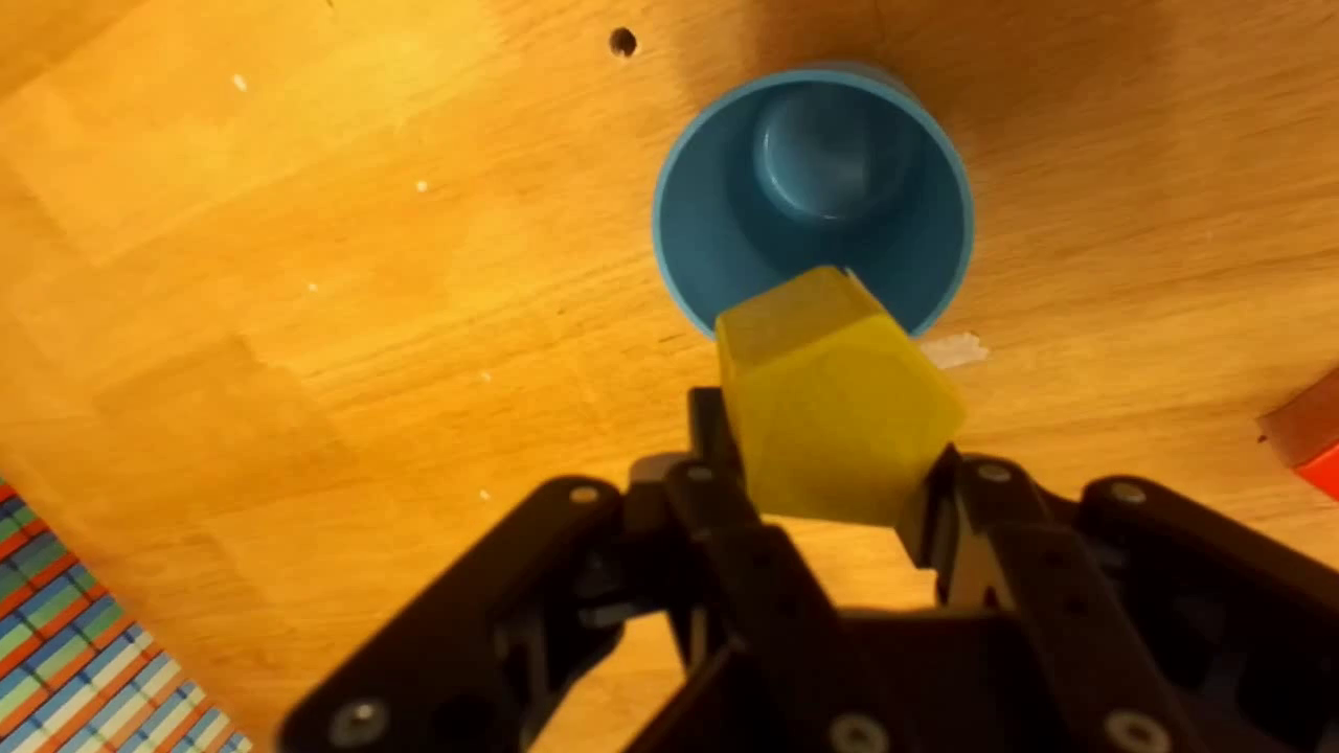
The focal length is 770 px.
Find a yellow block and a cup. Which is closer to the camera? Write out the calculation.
Yellow block: pixel (843, 409), depth ≈ 13.7 cm
Cup: pixel (811, 174), depth ≈ 25.9 cm
Depths: 13.7 < 25.9
Answer: yellow block
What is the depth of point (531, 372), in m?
0.339
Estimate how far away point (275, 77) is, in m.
0.297
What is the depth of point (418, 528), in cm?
42.0
